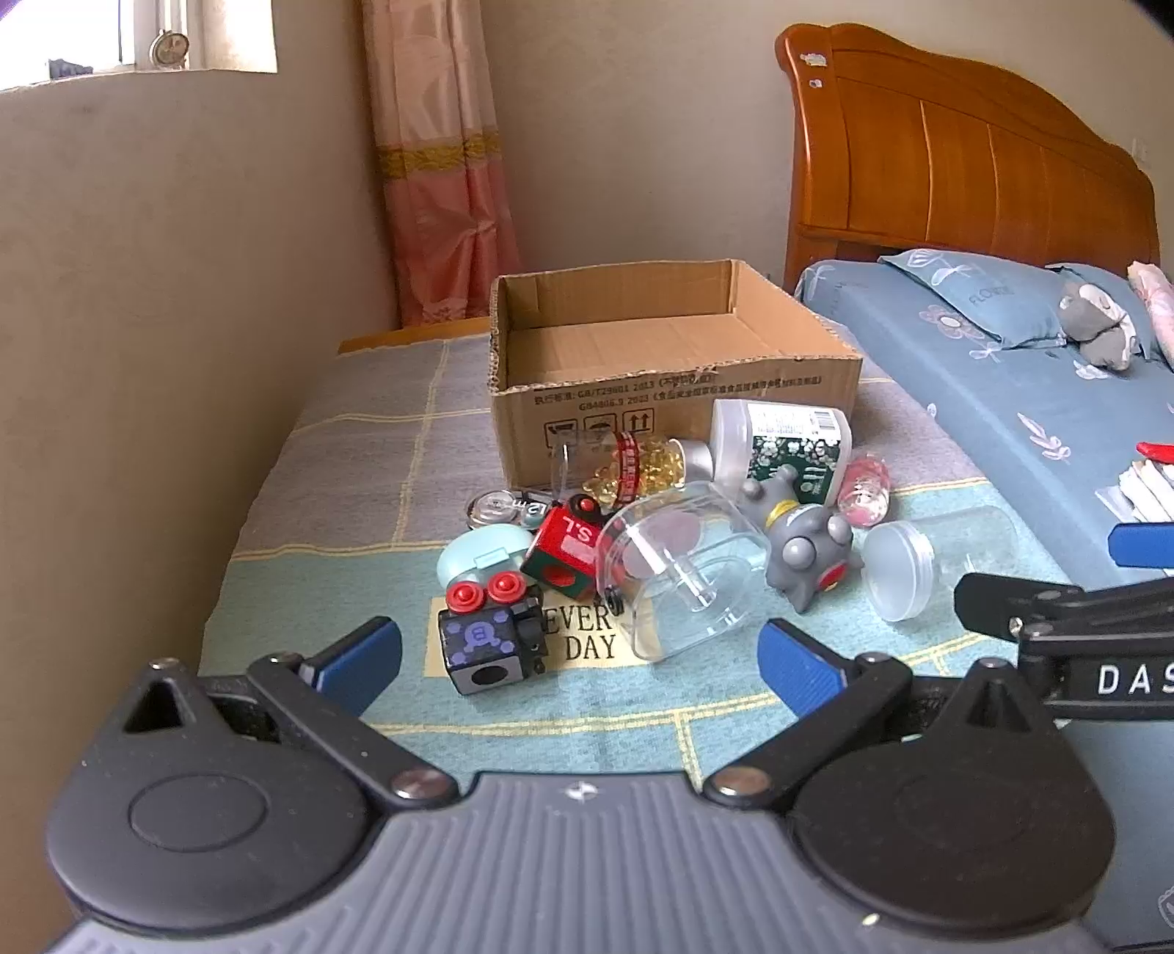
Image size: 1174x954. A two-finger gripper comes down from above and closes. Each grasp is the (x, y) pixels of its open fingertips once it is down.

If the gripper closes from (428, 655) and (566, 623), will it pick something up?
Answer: Yes

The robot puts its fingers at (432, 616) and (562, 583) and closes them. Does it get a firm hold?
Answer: No

